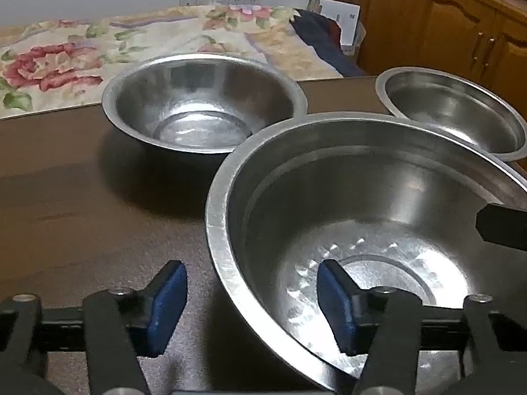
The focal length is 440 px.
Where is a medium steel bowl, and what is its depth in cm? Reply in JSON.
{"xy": [191, 102], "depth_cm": 30.8}
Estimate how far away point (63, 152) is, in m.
0.267
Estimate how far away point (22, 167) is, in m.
0.250
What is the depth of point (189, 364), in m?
0.165
